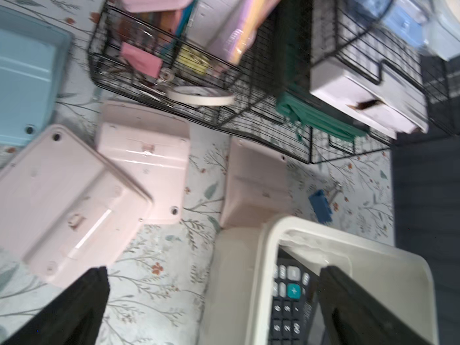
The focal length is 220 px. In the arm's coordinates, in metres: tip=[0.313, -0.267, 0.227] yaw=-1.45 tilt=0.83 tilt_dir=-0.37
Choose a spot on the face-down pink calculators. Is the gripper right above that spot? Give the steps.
Face-down pink calculators: pixel (57, 204)
Going straight down, the gripper lands at: (134, 235)
Error right in the picture ≈ -0.080 m
Error up in the picture ≈ 0.033 m
Picture right, in the arm's axes = (cos(yaw), sin(yaw)) = (cos(-1.45), sin(-1.45)) = (0.121, -0.993)
Picture up, in the arm's axes = (-sin(yaw), cos(yaw)) = (0.993, 0.121)
Move = error right * picture right + error up * picture up = -0.080 * (0.121, -0.993) + 0.033 * (0.993, 0.121) = (0.023, 0.083) m
New position = tip + move = (0.313, -0.267) + (0.023, 0.083) = (0.336, -0.184) m
Length of the move = sqrt(0.023^2 + 0.083^2) = 0.086 m
Lined up (within 0.02 m)? 0.086 >= 0.02, so no
